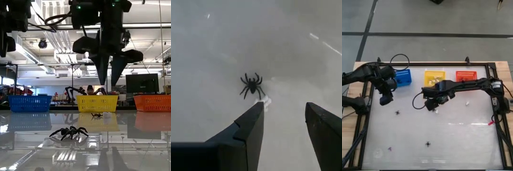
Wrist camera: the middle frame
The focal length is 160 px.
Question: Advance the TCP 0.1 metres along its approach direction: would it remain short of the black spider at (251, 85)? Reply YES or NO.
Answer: NO

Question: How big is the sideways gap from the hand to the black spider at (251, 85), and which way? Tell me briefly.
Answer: Around 0.038 metres left.

